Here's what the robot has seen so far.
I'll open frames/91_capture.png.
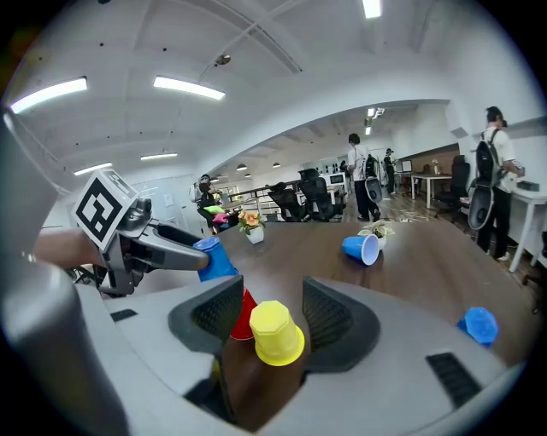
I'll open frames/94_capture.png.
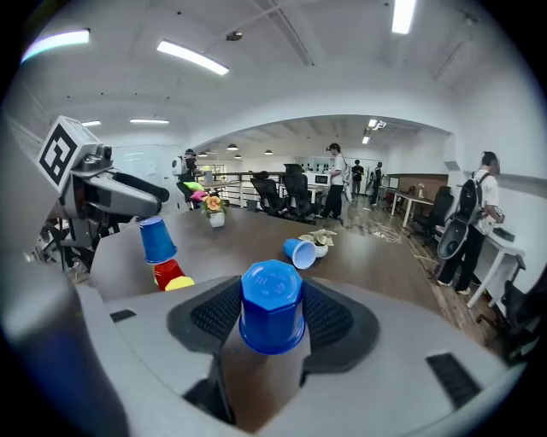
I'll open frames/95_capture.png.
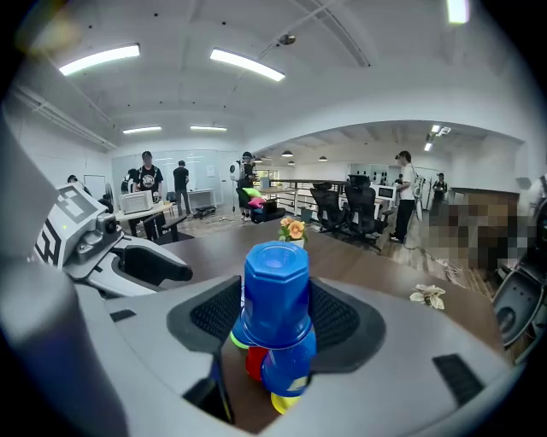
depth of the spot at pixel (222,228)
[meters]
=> around 2.75 m
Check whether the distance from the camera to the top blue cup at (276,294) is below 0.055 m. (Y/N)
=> N
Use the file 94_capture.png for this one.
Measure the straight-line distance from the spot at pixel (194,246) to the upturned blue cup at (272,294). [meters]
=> around 0.41 m
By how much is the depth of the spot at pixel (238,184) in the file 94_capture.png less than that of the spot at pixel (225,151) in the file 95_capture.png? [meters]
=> 1.31 m
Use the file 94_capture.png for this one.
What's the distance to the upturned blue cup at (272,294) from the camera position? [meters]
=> around 0.10 m
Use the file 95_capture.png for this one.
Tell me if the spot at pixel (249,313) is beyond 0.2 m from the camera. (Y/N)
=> N
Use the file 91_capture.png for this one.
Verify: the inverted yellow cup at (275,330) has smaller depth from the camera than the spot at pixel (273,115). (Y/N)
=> Y
